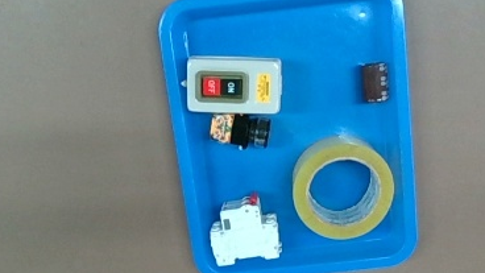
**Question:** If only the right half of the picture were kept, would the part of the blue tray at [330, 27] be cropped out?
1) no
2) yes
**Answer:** 1) no

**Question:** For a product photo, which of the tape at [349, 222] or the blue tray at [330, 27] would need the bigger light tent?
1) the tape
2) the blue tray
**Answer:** 2) the blue tray

